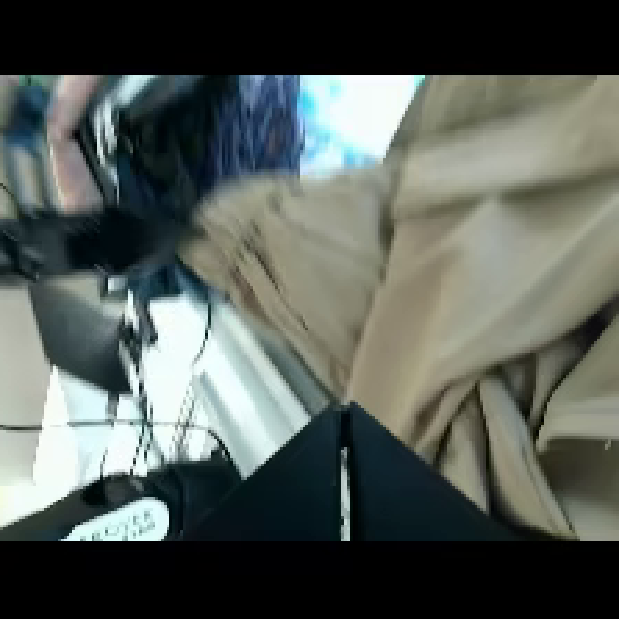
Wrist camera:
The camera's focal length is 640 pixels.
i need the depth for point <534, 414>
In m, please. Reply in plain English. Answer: I'd say 0.401 m.
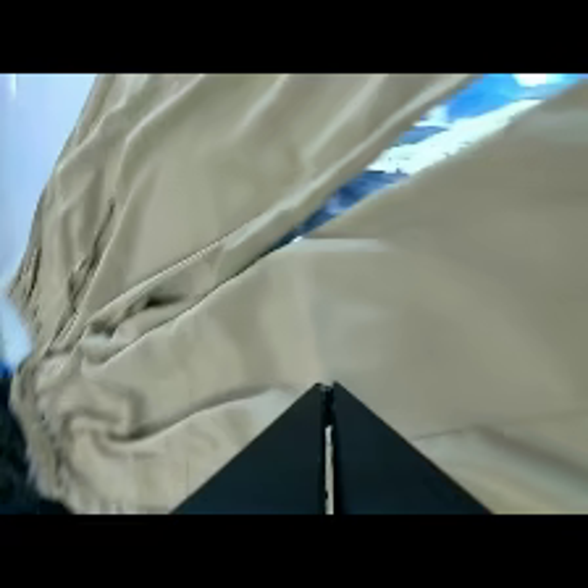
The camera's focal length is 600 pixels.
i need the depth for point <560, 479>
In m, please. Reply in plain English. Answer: I'd say 0.294 m.
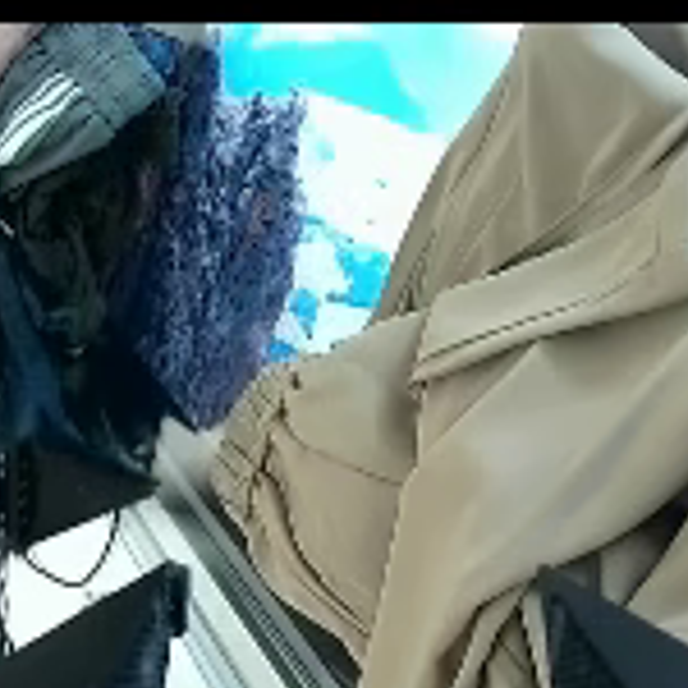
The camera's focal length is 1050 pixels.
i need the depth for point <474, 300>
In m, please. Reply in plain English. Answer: I'd say 0.438 m.
